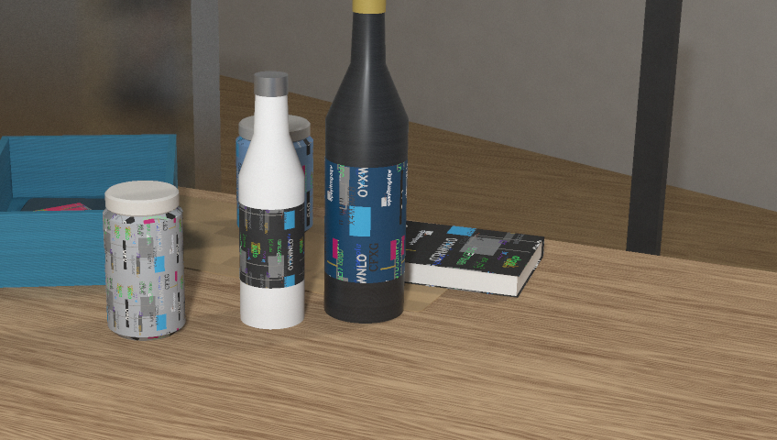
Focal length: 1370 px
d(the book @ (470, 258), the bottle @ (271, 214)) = 25 cm.
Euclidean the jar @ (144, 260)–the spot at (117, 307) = 5 cm.
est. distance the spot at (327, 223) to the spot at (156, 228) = 16 cm.
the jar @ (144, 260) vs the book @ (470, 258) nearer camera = The jar.
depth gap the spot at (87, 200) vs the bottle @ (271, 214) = 35 cm.
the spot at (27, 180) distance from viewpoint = 160 cm.
